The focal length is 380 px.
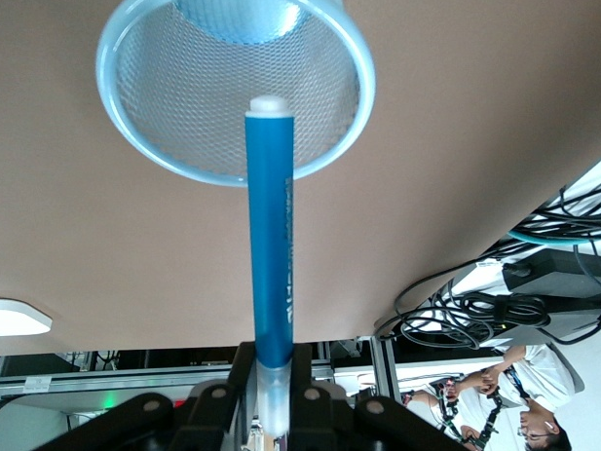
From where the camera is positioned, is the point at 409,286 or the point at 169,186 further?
the point at 409,286

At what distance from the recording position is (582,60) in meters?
0.236

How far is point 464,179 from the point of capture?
0.338 metres

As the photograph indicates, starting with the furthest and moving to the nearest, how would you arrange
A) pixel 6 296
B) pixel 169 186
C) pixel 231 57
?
pixel 6 296 → pixel 169 186 → pixel 231 57

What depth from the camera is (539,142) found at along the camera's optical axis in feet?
0.990

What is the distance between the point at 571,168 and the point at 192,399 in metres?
0.369

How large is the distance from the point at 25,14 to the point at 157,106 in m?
0.100

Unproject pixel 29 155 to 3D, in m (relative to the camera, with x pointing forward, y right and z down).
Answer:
(0.268, -0.194, -0.050)

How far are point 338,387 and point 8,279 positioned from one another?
0.476m

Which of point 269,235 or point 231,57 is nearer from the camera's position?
point 269,235

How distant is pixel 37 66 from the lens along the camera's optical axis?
21.0cm

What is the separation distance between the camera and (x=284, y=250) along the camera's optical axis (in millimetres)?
120

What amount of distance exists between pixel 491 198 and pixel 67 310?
0.580 meters

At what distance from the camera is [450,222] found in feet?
1.333

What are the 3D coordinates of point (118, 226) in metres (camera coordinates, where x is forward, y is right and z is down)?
(0.361, -0.175, 0.001)

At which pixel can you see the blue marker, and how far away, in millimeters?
[271, 237], 116 millimeters

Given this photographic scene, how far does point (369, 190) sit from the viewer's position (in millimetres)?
342

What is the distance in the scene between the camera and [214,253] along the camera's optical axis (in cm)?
42.8
